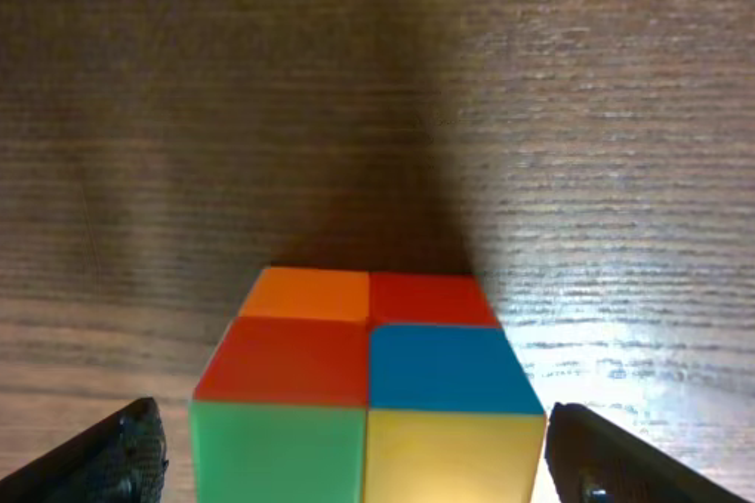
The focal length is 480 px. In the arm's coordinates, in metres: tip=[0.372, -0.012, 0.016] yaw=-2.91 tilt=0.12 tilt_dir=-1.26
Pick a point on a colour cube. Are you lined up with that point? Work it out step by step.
Colour cube: pixel (370, 419)
Going straight down, the gripper lands at: (362, 354)
Error right in the image ~ 0.002 m
Error up in the image ~ 0.020 m (measured in the arm's xy plane; from this camera angle, the point appears below the landing spot)
Image right, in the arm's axes = (cos(yaw), sin(yaw)) = (cos(-2.91), sin(-2.91)) = (-0.973, -0.230)
Image up, in the arm's axes = (-sin(yaw), cos(yaw)) = (0.230, -0.973)
Move = error right * image right + error up * image up = 0.002 * (-0.973, -0.230) + 0.020 * (0.230, -0.973) = (0.003, -0.020) m
Target = tip + move = (0.372, -0.012) + (0.003, -0.020) = (0.375, -0.032) m
Distance to move = sqrt(0.003**2 + (-0.020)**2) = 0.02022 m
Lined up (within 0.02 m)? 0.02022 >= 0.02, so no
